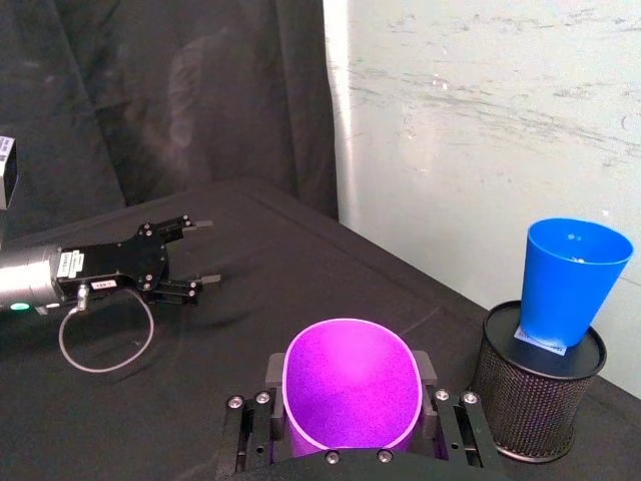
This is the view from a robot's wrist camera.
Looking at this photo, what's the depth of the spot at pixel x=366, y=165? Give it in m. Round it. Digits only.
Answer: 1.03
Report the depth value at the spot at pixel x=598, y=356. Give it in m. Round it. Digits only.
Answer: 0.28
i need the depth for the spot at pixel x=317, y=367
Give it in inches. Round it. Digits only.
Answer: 7
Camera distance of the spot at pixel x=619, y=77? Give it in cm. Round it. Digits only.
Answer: 50
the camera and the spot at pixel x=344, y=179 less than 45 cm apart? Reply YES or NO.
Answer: NO.
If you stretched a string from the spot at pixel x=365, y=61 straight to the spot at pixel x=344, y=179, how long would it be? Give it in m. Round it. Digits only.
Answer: 0.32
